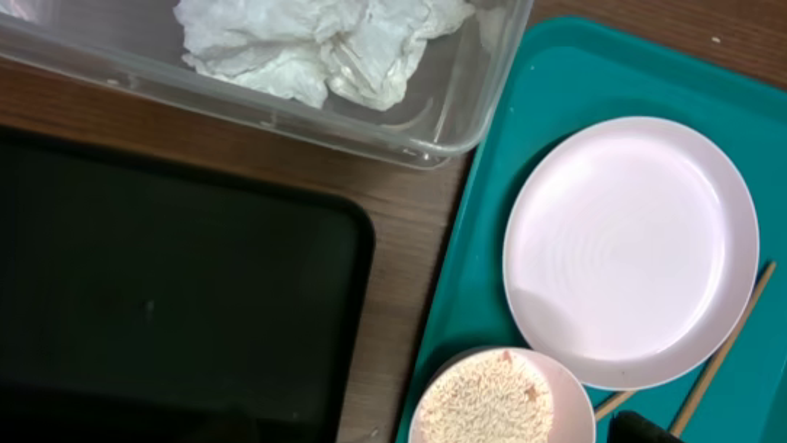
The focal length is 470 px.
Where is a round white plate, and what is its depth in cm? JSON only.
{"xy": [630, 241], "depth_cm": 33.5}
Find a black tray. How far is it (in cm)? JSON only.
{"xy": [169, 276], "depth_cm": 29.6}
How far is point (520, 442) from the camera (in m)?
0.33
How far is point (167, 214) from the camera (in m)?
0.29
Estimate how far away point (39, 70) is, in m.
0.28
